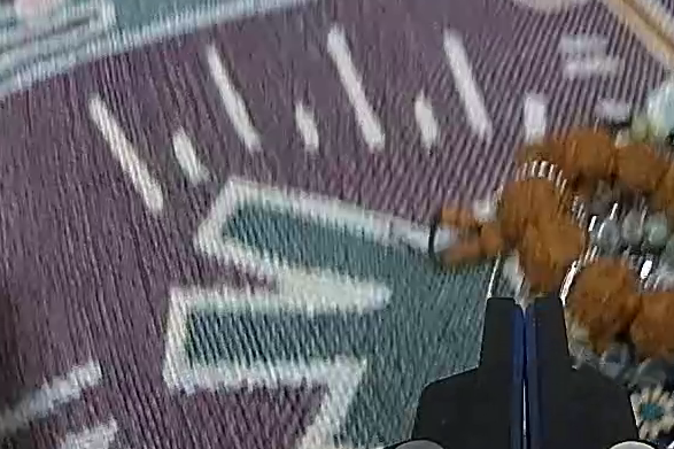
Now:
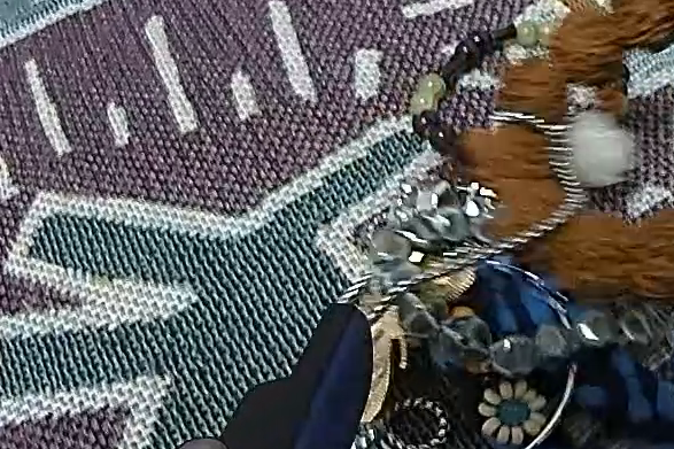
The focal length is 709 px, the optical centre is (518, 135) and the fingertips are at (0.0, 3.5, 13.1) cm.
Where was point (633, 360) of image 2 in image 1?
out of view
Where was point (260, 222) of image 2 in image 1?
[446, 238]
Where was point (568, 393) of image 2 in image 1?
out of view
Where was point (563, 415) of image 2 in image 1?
out of view
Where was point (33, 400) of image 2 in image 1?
[228, 370]
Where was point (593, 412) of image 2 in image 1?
out of view
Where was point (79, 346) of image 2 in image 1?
[277, 327]
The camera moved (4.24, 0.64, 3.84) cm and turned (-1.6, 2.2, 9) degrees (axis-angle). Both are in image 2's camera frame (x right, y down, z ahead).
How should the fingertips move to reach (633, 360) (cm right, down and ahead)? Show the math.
In image 1: out of view, so can't triangulate
Depth ≈ 14.4 cm
Right of the camera ≈ 2.4 cm
Down from the camera ≈ 4.8 cm
Offset = (right, down, depth) - fingertips = (2.4, 4.8, 14.4) - (0.0, 3.5, 13.1) = (2.4, 1.3, 1.3) cm
Between the fingers? maybe
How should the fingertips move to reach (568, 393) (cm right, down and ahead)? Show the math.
In image 1: out of view, so can't triangulate
Depth ≈ 14.0 cm
Right of the camera ≈ 1.0 cm
Down from the camera ≈ 5.4 cm
Offset = (right, down, depth) - fingertips = (1.0, 5.4, 14.0) - (0.0, 3.5, 13.1) = (1.0, 1.9, 0.9) cm
Between the fingers? no
